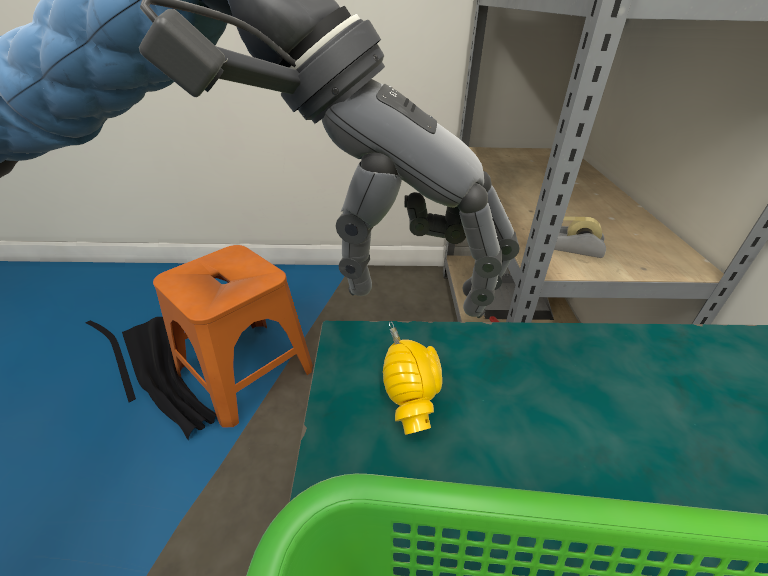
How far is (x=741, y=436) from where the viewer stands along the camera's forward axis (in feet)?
1.152

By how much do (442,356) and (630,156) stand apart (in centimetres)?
104.3

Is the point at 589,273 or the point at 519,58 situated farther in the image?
the point at 519,58

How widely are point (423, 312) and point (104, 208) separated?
4.637 ft

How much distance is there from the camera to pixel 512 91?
1416 mm

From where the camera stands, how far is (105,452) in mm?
1076

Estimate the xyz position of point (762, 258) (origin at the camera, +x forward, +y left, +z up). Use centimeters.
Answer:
(73.1, -69.7, 5.4)

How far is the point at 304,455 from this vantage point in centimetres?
33.0

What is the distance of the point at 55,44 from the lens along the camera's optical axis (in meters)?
0.234

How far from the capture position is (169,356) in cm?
130.9

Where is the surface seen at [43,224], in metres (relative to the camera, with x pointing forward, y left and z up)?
(1.725, 1.481, 0.276)

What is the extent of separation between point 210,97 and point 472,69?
923mm

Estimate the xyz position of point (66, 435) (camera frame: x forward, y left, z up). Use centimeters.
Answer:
(111.5, 89.2, -41.4)

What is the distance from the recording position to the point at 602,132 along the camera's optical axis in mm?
1265

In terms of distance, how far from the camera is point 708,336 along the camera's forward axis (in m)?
0.455

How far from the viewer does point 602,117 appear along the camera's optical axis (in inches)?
49.85

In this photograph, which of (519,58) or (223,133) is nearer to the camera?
(519,58)

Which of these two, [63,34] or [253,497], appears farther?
[253,497]

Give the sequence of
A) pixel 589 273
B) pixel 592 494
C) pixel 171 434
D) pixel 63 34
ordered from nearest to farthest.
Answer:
pixel 63 34 < pixel 592 494 < pixel 589 273 < pixel 171 434

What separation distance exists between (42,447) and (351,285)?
1280 millimetres

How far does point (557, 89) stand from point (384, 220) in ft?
2.631

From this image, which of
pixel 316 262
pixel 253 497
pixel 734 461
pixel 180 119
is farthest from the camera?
pixel 316 262

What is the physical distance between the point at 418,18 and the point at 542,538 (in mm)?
1477
